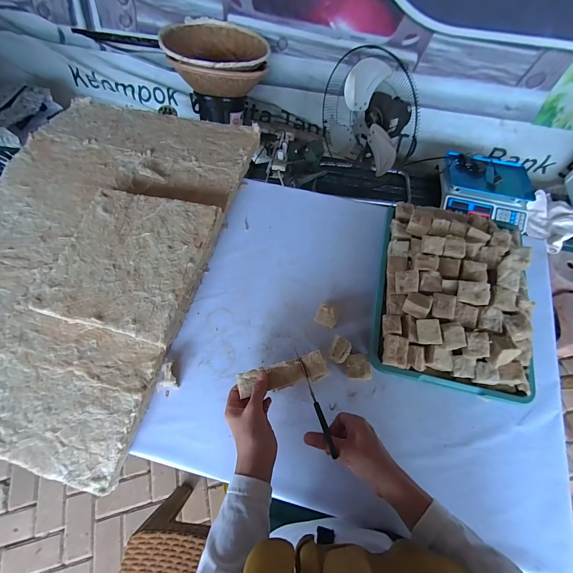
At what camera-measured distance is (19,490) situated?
106.0 cm

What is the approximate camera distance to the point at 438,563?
285mm

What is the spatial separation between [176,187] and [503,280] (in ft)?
2.197

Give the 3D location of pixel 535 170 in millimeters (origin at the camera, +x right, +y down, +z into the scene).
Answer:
(1161, -542, 1329)

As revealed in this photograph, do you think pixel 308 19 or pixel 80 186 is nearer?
pixel 80 186

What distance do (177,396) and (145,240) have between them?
30.0 cm

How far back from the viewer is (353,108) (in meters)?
0.990

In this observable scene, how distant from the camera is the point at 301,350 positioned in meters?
0.520

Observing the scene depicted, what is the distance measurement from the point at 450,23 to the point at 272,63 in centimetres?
72.1

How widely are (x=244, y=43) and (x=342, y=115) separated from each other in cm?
55.3

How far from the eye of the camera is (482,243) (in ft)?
1.657

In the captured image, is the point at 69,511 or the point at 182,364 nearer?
the point at 182,364

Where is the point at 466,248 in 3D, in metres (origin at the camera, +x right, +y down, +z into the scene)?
(0.317, -0.067, 0.503)

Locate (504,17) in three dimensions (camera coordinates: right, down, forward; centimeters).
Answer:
(76.9, -95.1, 100.7)

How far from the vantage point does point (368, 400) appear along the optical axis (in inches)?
19.61

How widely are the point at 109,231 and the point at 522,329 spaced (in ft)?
2.461

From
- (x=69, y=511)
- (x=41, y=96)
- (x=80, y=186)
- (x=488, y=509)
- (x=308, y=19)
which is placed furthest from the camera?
(x=41, y=96)

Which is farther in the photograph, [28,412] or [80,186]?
[80,186]

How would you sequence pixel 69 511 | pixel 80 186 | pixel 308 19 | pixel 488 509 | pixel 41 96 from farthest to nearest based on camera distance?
pixel 41 96
pixel 308 19
pixel 69 511
pixel 80 186
pixel 488 509

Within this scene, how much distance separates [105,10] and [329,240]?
5.357ft

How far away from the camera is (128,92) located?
148.2 centimetres

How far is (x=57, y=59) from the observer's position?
4.925ft

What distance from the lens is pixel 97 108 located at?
30.68 inches
